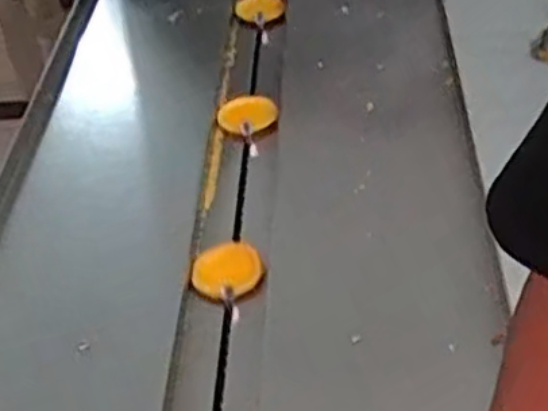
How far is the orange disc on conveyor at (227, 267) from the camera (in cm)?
77.3
